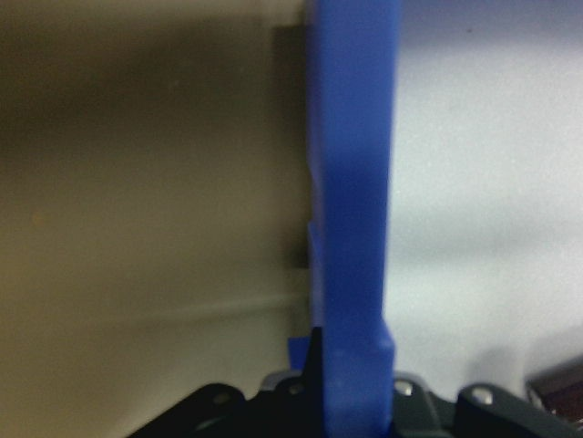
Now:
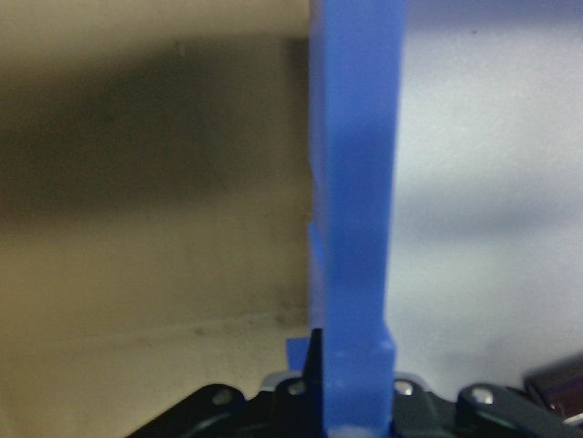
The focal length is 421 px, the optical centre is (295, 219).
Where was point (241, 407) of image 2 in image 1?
on the gripper
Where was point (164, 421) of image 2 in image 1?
on the gripper
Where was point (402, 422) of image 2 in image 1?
on the gripper
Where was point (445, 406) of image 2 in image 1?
on the gripper
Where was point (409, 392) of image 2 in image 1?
on the gripper
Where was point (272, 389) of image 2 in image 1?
on the gripper
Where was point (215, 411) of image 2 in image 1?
on the gripper
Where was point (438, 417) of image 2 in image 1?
on the gripper
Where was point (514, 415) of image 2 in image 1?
on the gripper
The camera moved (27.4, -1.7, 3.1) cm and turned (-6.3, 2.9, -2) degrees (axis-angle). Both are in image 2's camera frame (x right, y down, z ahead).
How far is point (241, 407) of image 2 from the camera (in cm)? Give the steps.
In image 1: it moves with the camera, so can't triangulate
Depth: about 10.5 cm
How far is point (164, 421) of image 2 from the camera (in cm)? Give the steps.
In image 1: it moves with the camera, so can't triangulate
Depth: about 10.0 cm
